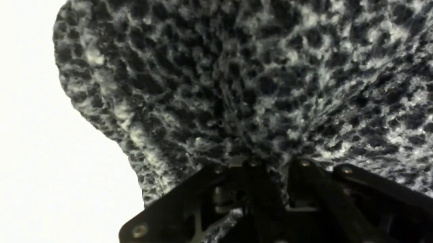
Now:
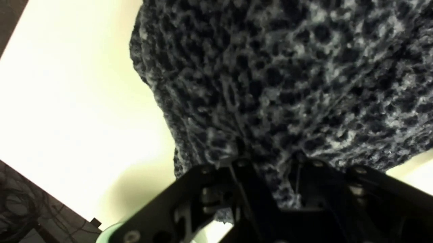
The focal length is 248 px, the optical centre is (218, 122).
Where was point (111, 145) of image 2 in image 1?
[21, 218]
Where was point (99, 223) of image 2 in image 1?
out of view
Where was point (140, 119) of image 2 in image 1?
[55, 191]
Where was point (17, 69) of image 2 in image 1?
out of view
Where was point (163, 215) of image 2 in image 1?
on the gripper
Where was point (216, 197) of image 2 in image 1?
on the gripper
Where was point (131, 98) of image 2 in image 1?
[45, 168]
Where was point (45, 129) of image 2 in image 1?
out of view
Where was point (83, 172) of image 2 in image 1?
out of view
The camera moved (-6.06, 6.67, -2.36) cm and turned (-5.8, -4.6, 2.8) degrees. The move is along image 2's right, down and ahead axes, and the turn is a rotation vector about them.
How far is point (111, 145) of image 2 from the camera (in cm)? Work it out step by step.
Same point in image 1: (21, 218)
Lens distortion: small
With the camera's turn undone = (21, 218) rotated by (5.8, 4.6, -2.8) degrees = (61, 194)
Parallax in x = 61 - 111 = -50 px
Pixels from centre = 61 - 218 = -157 px
Depth = (focal length * move right - pixels from centre * move ahead) / parallax = (248 * (-6.06) - (-157) * (-2.36)) / (-50) = (-1502.88 - 370.52) / (-50) = -1873.4 / (-50) = 37.5 cm
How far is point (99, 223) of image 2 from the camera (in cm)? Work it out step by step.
Same point in image 1: out of view, so can't triangulate
Estimated depth ~ 45.9 cm
